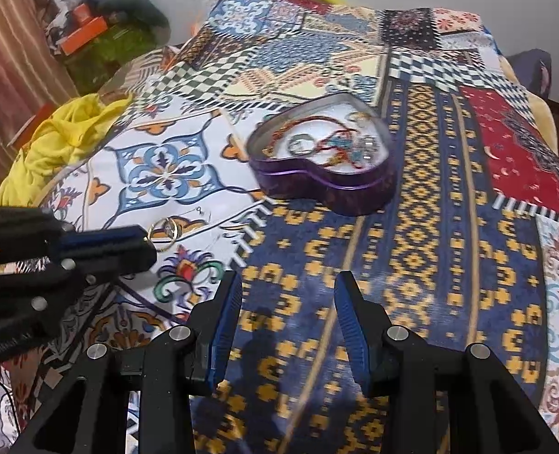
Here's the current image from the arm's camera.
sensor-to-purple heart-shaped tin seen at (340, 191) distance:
16.1 centimeters
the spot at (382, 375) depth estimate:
6.7 centimeters
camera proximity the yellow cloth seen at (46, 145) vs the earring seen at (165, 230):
the earring
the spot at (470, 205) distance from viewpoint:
15.0 centimeters
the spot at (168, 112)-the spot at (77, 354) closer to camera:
the spot at (77, 354)
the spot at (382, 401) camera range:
10.6 centimeters
